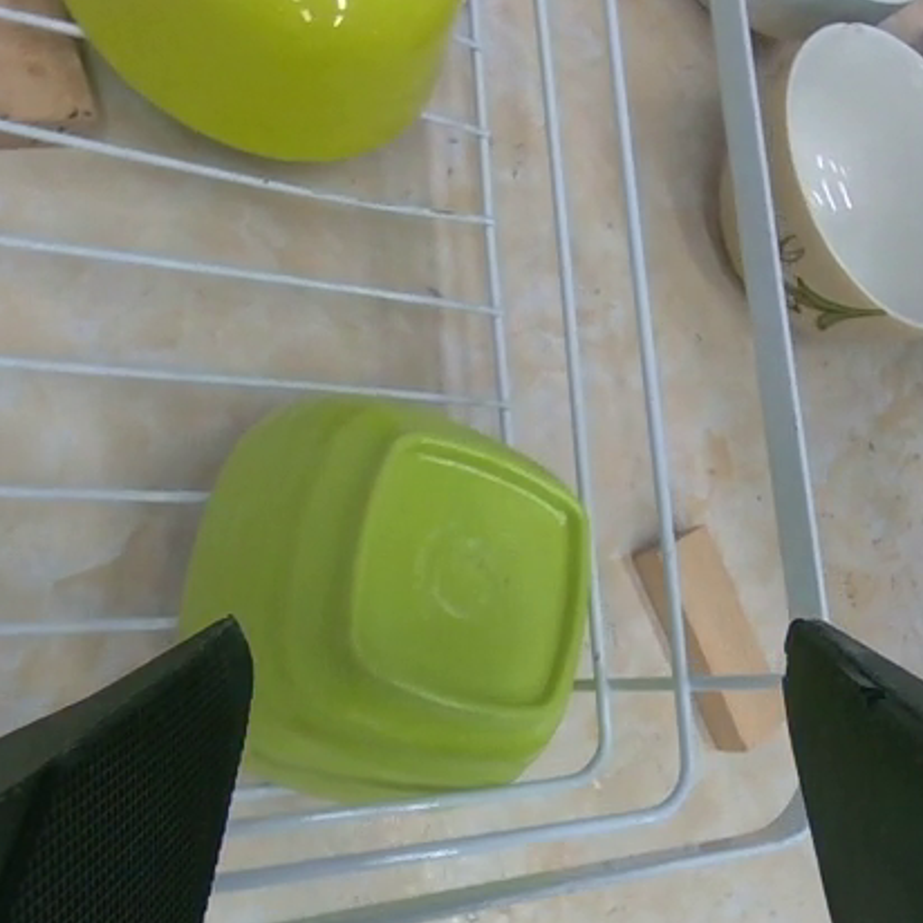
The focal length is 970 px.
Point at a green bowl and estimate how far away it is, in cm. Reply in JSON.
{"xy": [393, 536], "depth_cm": 21.0}
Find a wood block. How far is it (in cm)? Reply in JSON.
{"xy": [742, 715], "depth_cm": 32.8}
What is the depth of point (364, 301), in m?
0.299
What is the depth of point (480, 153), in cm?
32.9
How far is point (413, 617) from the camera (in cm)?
21.0
